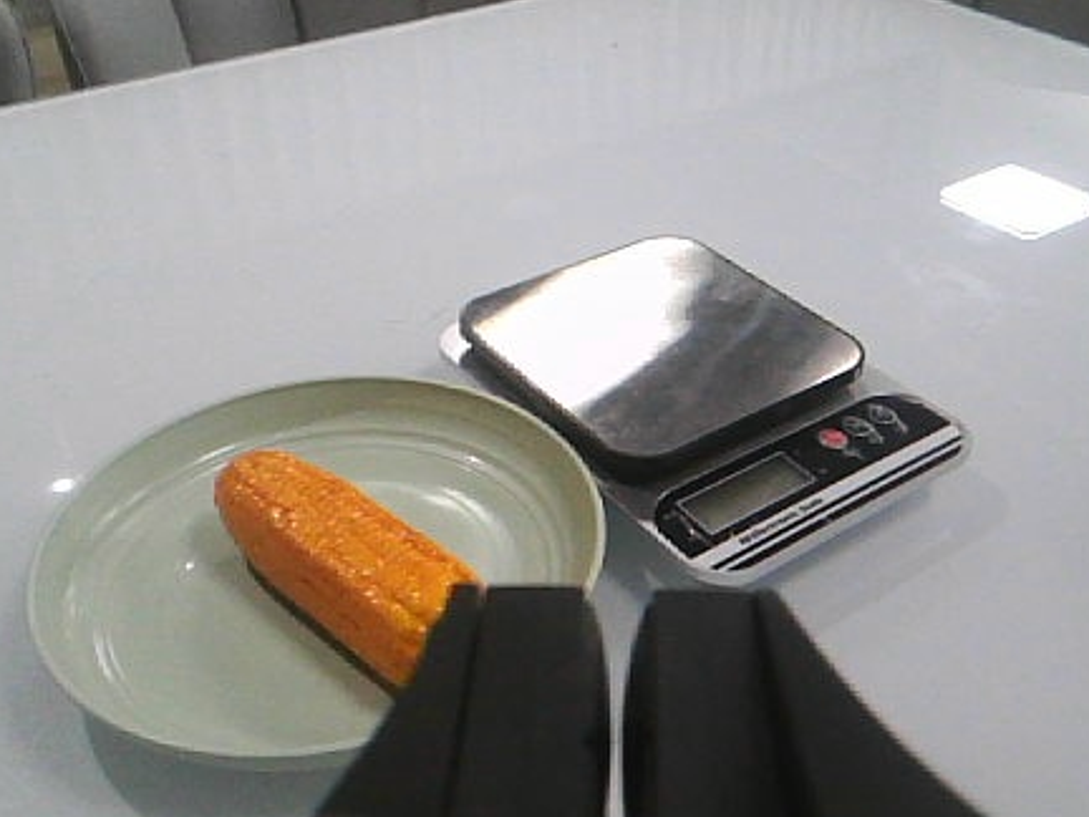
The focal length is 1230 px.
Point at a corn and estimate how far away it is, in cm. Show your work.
Position in the image: (369, 578)
Opposite edges: (294, 603), (371, 500)
Apparent size = √((371 - 294)² + (603 - 500)²) = 129 px
Physical size ≈ 4.2 cm
Depth = focal length × physical size / apparent size = 1230 × 4.2 / 129 = 40.0 cm
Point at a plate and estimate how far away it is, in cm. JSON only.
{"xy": [155, 624], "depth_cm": 42.8}
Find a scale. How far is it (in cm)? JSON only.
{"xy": [727, 414], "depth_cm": 49.0}
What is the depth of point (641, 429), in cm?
48.0
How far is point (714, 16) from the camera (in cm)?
101.6
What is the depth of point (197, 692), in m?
0.41
